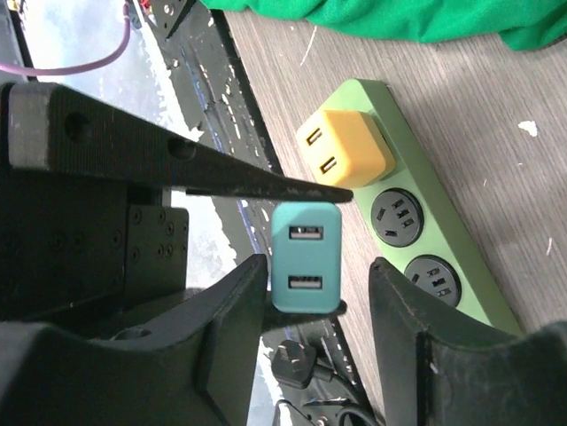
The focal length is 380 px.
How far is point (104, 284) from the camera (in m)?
0.129
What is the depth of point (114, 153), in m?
0.107
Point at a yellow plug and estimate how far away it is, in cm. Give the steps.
Location: (345, 148)
Opposite edges: (325, 110), (362, 185)
Size in the image = sqrt((362 - 325)**2 + (185 - 110)**2) = 84 px
Actual size ~ 4.5 cm
Distance from the camera = focal length * actual size / size in the image = 380 * 4.5 / 84 = 20.4 cm
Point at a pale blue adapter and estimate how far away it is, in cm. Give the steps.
Location: (305, 266)
Opposite edges: (306, 202), (306, 312)
Size in the image = 312 - 202 = 110 px
Actual size ~ 4.0 cm
Distance from the camera = focal length * actual size / size in the image = 380 * 4.0 / 110 = 13.8 cm
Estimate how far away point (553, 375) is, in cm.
3.5
